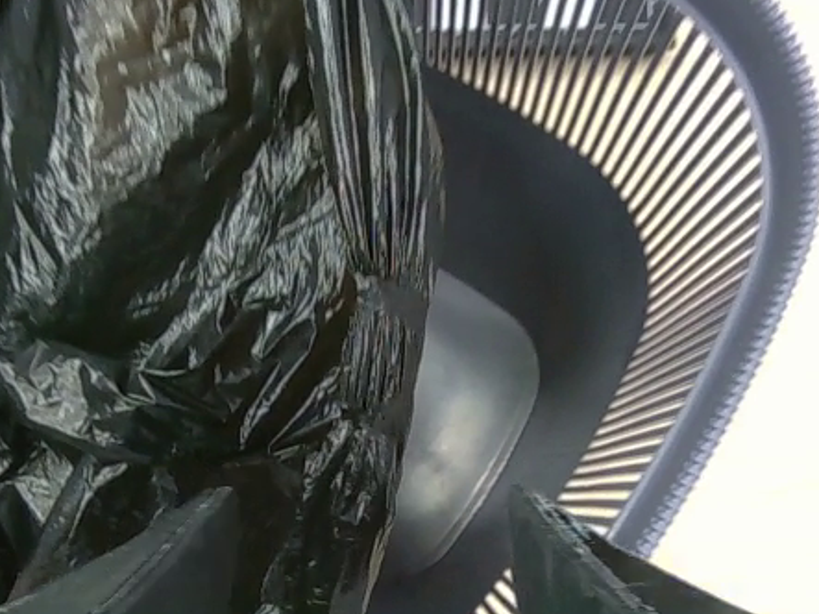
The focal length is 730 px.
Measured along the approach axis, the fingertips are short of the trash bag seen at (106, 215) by 4.9 centimeters.
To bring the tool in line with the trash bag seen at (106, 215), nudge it left.
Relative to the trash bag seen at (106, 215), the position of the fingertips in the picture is lower.
